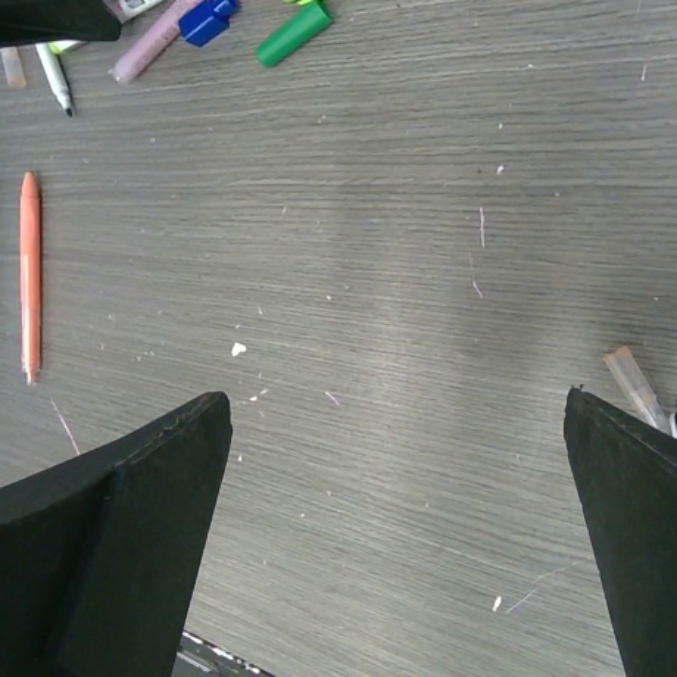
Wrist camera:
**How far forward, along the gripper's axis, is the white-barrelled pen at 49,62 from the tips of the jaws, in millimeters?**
approx. 270 mm

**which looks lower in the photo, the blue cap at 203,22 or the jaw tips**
the jaw tips

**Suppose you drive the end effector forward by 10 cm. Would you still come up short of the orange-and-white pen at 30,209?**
yes

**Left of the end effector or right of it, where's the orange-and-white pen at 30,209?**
left

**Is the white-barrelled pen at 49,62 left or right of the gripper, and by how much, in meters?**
0.214 m to the left

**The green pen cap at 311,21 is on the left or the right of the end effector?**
left

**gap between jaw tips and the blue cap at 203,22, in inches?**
approx. 9.5 in

